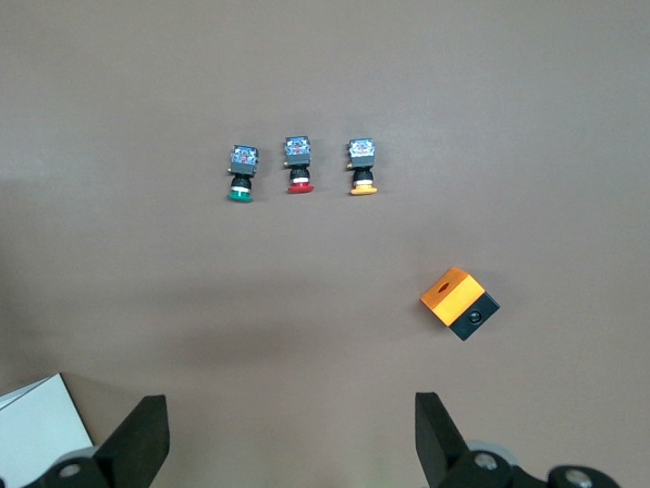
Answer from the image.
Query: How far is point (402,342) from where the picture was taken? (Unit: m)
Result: 0.666 m
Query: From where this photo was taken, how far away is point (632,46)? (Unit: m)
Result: 0.619 m
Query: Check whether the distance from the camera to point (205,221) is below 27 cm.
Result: nope
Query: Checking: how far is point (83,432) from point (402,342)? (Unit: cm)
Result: 53.2 cm
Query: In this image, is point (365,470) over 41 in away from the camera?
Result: nope
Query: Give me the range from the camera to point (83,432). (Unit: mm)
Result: 664 mm
